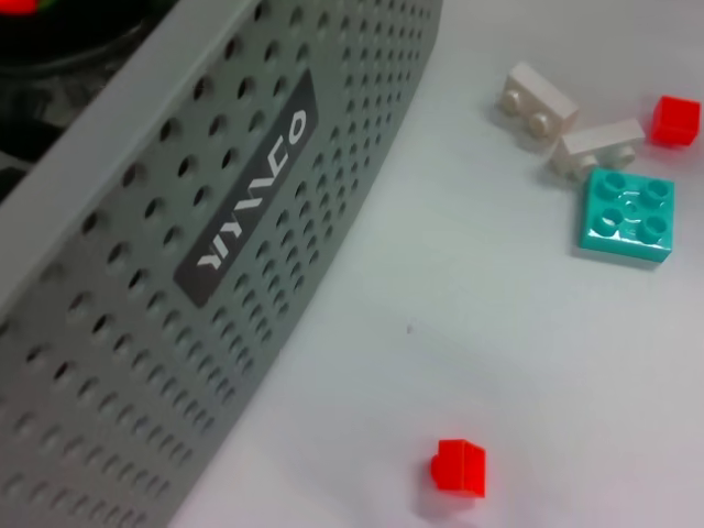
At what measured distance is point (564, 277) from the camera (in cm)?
25.3

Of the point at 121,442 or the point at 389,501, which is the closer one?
the point at 121,442

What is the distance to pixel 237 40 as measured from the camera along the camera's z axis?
0.117 m

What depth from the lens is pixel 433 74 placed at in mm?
297

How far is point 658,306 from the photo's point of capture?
0.811 feet

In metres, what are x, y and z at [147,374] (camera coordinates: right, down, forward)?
(-0.042, 0.022, 0.143)

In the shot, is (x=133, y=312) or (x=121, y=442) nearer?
(x=133, y=312)

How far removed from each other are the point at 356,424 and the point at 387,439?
0.46 inches

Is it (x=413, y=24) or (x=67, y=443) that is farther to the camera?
(x=413, y=24)

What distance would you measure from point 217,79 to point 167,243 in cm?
3.2

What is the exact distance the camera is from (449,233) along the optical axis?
26.2cm

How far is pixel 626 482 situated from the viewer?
22.1 centimetres

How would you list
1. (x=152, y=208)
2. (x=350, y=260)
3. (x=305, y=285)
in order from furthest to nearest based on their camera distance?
(x=350, y=260) > (x=305, y=285) > (x=152, y=208)

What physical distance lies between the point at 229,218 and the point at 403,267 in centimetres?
12.1

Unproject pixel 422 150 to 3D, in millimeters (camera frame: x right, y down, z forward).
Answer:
(32, -50, 280)

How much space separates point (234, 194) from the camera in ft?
0.470

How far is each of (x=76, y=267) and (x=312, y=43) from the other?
75 mm

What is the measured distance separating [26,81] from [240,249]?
7.1 centimetres

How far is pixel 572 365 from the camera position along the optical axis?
0.783 ft

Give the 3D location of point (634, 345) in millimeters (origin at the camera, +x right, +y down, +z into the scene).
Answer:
(103, 27, 241)

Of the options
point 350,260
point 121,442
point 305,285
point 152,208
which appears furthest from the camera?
point 350,260

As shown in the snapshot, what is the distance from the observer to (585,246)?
257 millimetres

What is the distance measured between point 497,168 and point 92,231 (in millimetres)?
200
